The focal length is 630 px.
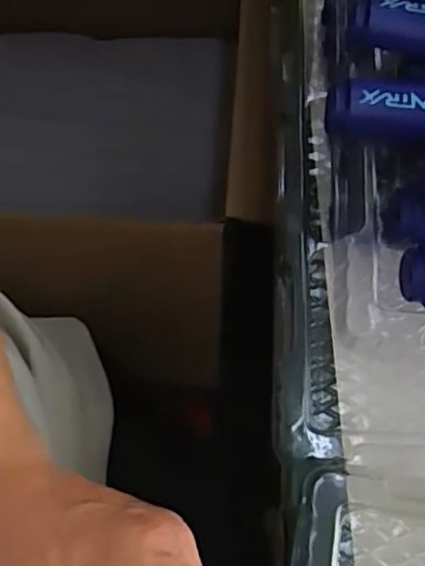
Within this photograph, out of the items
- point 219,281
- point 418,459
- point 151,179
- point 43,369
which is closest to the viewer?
point 418,459

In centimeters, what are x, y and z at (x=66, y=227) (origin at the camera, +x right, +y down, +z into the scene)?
(-11.9, -4.8, 53.3)

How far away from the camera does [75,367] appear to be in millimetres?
470

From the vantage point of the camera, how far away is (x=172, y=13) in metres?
0.779

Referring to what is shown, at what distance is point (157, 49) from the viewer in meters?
0.814

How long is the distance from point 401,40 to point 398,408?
7.83 inches

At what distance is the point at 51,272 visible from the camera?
546 millimetres

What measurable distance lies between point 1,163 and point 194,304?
0.366 meters

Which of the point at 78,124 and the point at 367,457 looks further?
the point at 78,124

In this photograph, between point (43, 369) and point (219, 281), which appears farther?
point (219, 281)

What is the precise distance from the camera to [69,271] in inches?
21.45

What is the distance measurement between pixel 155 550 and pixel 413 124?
0.713 feet

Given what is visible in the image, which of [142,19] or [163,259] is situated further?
[142,19]

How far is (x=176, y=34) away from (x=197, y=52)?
0.149 ft

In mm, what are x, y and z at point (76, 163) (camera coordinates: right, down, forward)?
(-160, -144, 761)

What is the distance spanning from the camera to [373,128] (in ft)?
0.990

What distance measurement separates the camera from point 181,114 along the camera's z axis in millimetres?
761

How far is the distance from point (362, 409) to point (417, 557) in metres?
0.076

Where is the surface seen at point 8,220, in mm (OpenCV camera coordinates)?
(-164, -53, 530)

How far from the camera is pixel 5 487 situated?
0.267 meters

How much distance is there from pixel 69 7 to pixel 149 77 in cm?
13.2

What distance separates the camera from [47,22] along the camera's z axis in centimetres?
81.7

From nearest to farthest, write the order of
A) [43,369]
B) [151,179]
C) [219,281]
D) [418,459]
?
1. [418,459]
2. [43,369]
3. [219,281]
4. [151,179]
